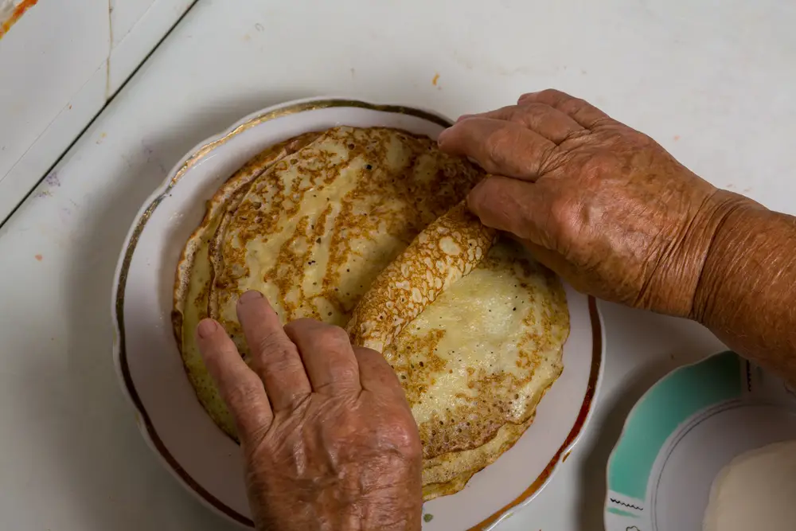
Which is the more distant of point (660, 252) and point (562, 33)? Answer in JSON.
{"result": "point (562, 33)"}
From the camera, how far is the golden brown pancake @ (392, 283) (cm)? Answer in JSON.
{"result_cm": 42.2}
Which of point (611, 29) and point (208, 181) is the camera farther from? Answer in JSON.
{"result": "point (611, 29)"}
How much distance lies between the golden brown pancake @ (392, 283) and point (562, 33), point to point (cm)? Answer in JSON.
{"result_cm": 25.2}
